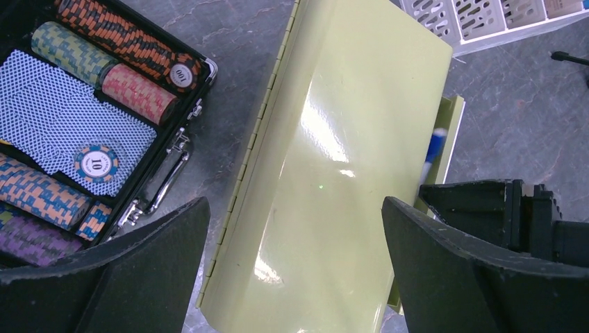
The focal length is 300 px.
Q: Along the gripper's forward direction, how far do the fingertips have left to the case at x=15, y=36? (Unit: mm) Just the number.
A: 223
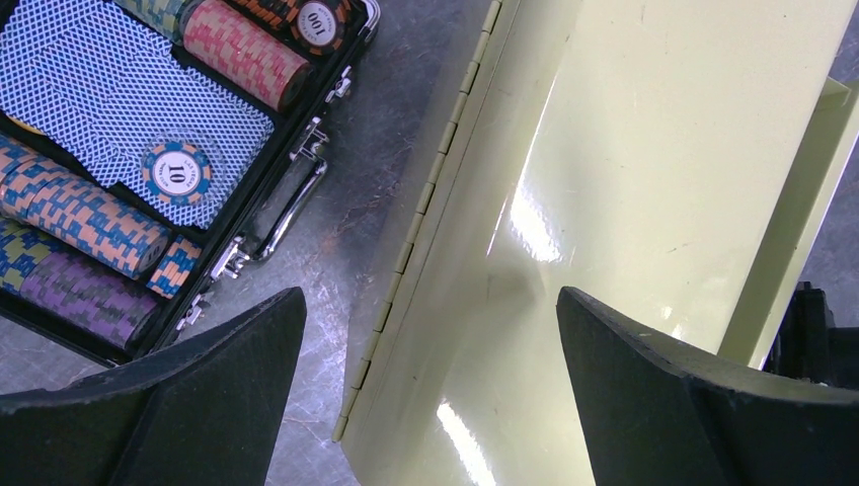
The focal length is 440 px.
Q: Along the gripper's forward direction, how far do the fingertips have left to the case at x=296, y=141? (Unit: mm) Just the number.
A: 157
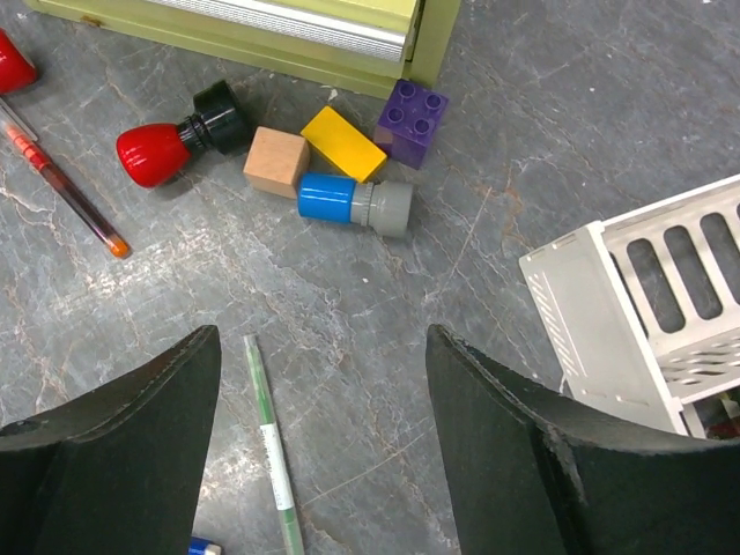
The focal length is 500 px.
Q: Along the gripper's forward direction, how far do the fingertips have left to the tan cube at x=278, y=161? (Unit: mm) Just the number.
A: 152
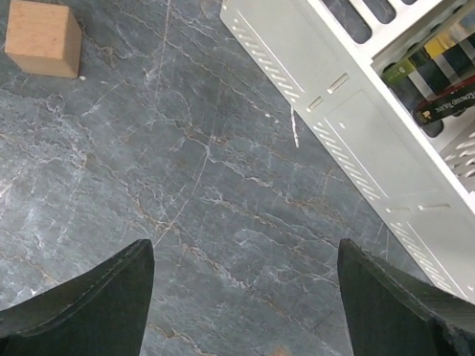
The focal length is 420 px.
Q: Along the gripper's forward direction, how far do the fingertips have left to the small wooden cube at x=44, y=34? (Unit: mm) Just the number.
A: 123
